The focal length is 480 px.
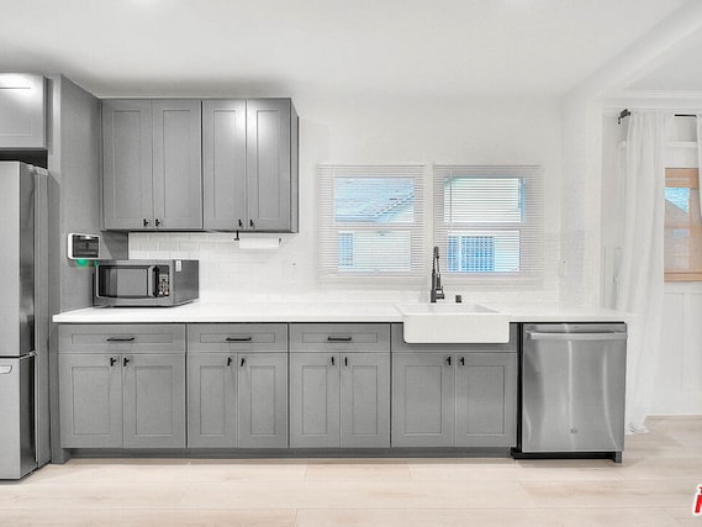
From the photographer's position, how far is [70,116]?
3.14 metres

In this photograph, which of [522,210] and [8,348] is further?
[522,210]

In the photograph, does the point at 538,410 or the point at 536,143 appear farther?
the point at 536,143

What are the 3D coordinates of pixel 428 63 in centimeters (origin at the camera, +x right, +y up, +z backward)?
(51, 132, -317)

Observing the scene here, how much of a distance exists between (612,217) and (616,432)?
5.61 feet

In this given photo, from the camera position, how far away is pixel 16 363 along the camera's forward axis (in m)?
2.84

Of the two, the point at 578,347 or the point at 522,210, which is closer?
the point at 578,347

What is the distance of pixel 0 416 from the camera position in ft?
9.31

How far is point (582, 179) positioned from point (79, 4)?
3.35 metres

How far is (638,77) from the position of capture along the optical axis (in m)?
3.16

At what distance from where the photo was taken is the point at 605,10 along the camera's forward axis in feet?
8.17

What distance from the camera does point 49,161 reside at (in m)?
3.08

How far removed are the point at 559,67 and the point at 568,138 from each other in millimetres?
695

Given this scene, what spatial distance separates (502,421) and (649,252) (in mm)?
1813

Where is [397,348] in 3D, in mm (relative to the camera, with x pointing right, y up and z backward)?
(299, -542, -3062)

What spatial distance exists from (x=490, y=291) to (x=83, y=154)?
3148 millimetres

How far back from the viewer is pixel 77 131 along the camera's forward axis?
10.5ft

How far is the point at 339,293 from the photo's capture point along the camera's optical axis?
388 centimetres

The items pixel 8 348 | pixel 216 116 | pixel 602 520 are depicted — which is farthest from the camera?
pixel 216 116

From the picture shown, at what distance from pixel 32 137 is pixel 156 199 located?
81cm

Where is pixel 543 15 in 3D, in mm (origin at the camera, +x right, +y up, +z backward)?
(1027, 1322, -2552)

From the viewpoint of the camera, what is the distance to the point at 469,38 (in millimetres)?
2811

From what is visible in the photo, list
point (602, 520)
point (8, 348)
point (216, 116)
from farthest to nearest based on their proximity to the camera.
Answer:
point (216, 116) → point (8, 348) → point (602, 520)
